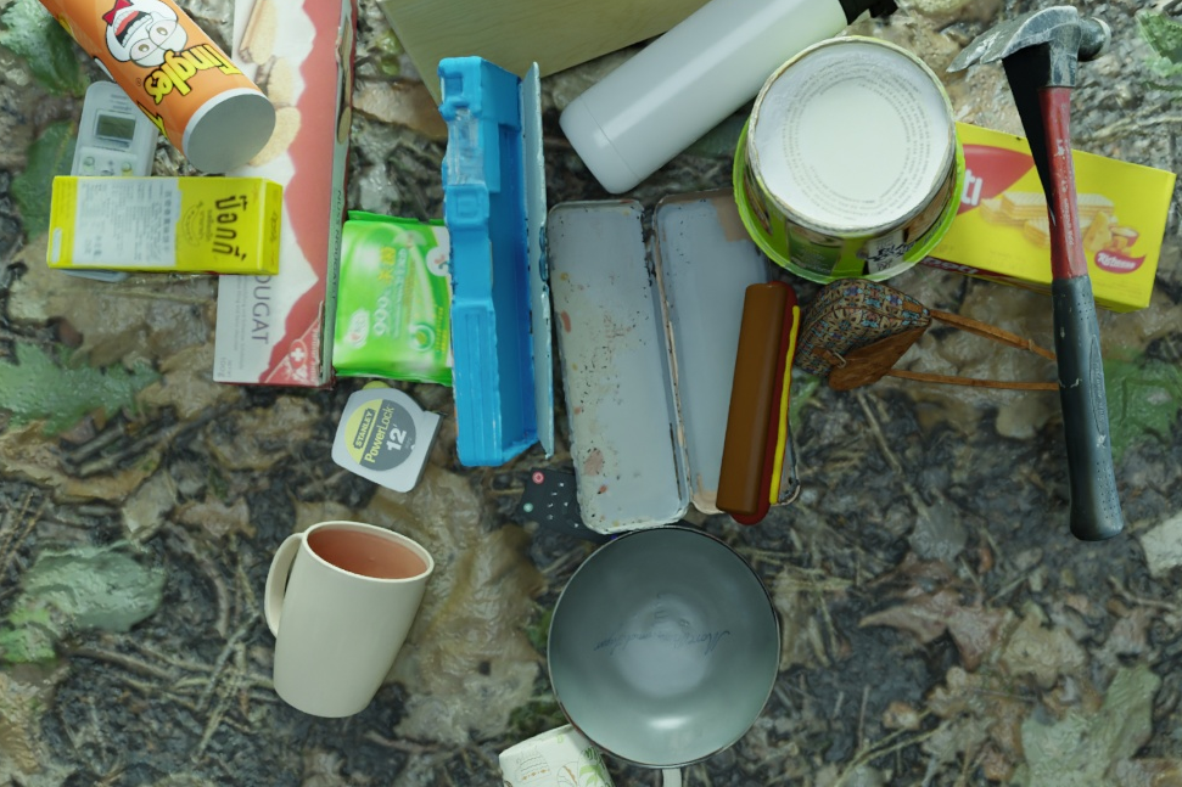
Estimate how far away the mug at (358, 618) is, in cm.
72.1
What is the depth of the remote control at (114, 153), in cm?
75.6
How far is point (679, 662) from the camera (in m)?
0.697
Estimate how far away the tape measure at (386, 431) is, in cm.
75.1
